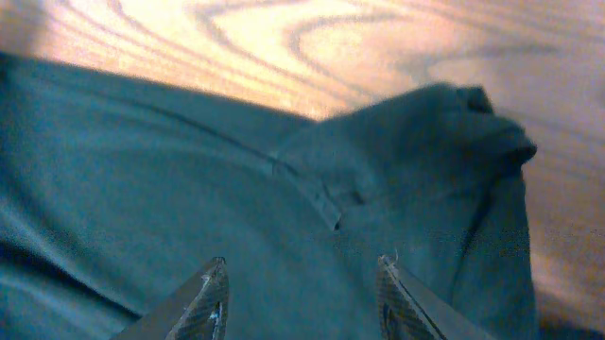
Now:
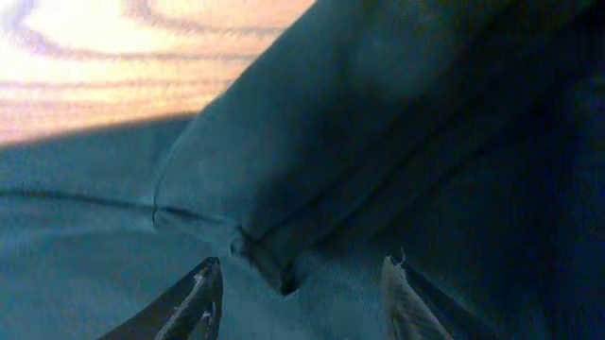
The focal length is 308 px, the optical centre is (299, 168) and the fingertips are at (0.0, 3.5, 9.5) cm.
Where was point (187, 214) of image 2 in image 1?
[293, 171]
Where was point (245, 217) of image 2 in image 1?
[325, 185]
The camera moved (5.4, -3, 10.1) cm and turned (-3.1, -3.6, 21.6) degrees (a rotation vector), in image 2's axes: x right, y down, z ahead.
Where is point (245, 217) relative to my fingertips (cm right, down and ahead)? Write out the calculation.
Match in image 1: (325, 185)
Lens distortion: small
With the camera's turn undone = (325, 185) rotated by (3.1, 3.6, -21.6) degrees = (346, 154)
Disparity in x = 346 − 245 = 101 px
Pixels from centre = 346 − 299 = 47 px
Depth = (focal length × move right − pixels from centre × move ahead) ÷ disparity = (308 × 5.4 − 47 × 10.1) ÷ 101 = (1663.2 − 474.7) ÷ 101 = 1188.5 ÷ 101 = 11.8 cm
Right of the camera = (x − centre x) × depth ÷ focal length = (245 − 299) × 11.8 ÷ 308 = -2.1 cm
Down from the camera = (y − centre y) × depth ÷ focal length = (217 − 168) × 11.8 ÷ 308 = 1.9 cm
From the fingertips = (right, down, depth) − fingertips = (-2.1, 1.9, 11.8) − (0.0, 3.5, 9.5) = (-2.1, -1.6, 2.3) cm
If I closed now, would that point be between the fingertips? no
